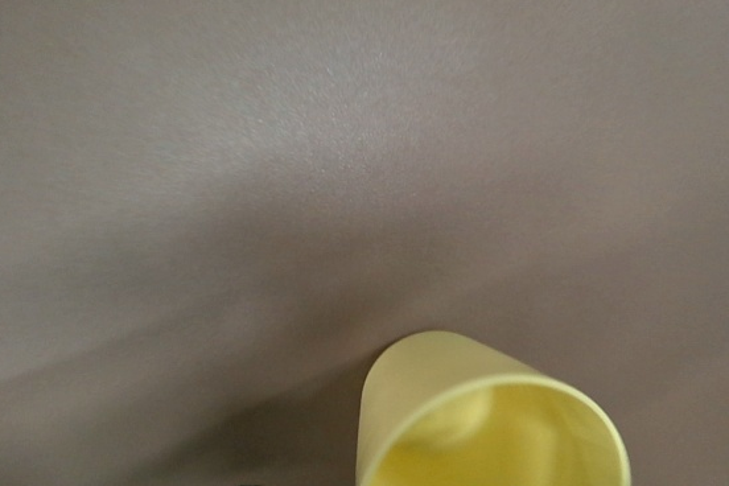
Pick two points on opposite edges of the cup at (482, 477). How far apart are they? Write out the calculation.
Physical size ≈ 7.6 cm
Endpoints: (355, 477), (630, 477)
Size in pixels = 630 − 355 = 275 px
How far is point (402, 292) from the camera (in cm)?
19.2
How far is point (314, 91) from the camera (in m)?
0.167
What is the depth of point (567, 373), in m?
0.216
